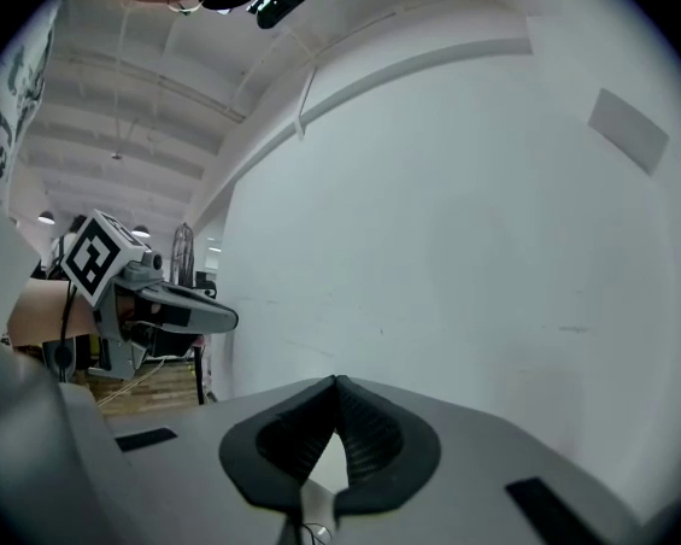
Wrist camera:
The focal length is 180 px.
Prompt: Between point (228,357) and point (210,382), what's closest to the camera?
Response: point (228,357)

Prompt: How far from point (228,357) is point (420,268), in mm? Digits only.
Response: 1417

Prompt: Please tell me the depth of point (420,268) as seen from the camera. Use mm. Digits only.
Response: 479

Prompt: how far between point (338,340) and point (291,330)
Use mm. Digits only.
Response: 260

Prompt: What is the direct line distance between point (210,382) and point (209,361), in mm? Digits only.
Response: 236

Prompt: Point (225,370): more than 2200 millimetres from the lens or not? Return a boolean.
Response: false

